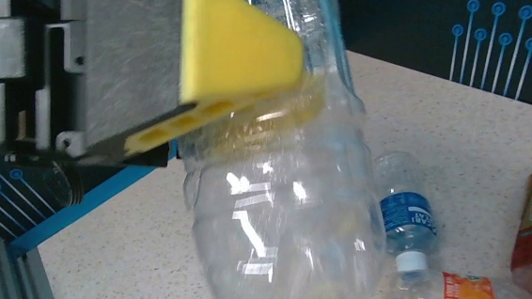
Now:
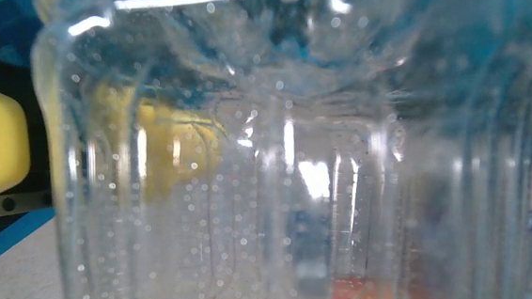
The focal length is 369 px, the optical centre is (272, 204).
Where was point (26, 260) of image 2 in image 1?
[121, 213]
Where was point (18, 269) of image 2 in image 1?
[113, 220]
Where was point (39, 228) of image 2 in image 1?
[134, 183]
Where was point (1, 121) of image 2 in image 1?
moved
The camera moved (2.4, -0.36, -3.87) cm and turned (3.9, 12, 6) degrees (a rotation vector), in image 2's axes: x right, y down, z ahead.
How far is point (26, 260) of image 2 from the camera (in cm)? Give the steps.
Match in image 1: (121, 213)
Lens distortion: small
Without the rotation = (121, 213) rotated by (-3.9, -12, -6) degrees = (23, 263)
Shift in x = 23 - 26 = -3 px, too small to triangulate
Depth by eye ≈ 56.9 cm
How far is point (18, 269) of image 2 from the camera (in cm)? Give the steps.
Match in image 1: (113, 220)
Lens distortion: small
Without the rotation = (113, 220) rotated by (-3.9, -12, -6) degrees = (14, 272)
Shift in x = 14 - 18 = -4 px, too small to triangulate
Depth by eye ≈ 55.9 cm
